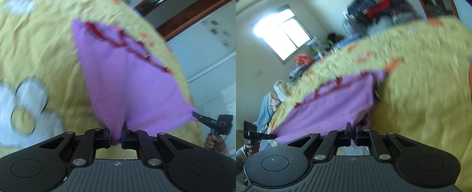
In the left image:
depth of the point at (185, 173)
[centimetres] 4.9 centimetres from the camera.
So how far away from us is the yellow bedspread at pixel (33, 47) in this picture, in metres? The depth is 0.150 metres.
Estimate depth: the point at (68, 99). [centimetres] Approximately 16.6 centimetres.
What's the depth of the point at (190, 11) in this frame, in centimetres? The depth is 201.7 centimetres.
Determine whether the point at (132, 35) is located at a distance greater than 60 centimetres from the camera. no
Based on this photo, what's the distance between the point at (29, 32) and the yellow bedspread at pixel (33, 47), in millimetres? They're about 35 millimetres apart.
